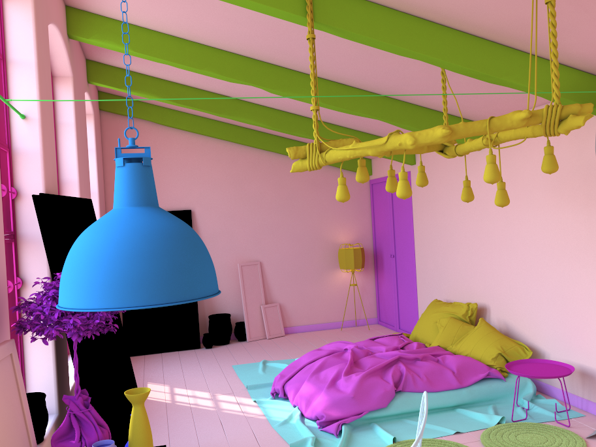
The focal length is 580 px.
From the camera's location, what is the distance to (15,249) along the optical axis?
389 centimetres

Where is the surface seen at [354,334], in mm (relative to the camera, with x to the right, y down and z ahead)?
(926, 1829, 9524)

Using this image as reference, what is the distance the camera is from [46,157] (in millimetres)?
4035

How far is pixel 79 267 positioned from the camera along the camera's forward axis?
69.0 inches

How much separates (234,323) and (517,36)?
6.75 m

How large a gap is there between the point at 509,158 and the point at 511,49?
1964 mm

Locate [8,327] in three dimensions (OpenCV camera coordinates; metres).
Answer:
(-1.36, 0.49, 2.75)

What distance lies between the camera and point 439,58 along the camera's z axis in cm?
439

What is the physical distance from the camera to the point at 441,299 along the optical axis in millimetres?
7963

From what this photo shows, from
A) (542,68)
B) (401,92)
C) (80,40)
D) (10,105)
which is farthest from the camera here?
(401,92)

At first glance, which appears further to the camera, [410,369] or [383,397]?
[410,369]

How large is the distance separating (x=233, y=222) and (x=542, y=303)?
531 cm

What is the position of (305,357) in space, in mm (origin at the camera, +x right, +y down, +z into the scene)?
(90, 1541, 6632)

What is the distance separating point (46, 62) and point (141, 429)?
2.92 metres

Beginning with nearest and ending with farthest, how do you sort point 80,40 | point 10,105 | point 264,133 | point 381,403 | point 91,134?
point 10,105 → point 381,403 → point 80,40 → point 91,134 → point 264,133

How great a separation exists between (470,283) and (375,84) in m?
2.81

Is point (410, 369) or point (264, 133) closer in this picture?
point (410, 369)

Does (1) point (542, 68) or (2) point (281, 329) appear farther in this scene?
(2) point (281, 329)

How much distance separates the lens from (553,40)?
3.41 meters

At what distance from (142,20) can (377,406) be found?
4.29 metres

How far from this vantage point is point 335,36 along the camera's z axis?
5053 mm

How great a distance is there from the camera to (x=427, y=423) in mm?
5215

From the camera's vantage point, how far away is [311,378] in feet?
19.6
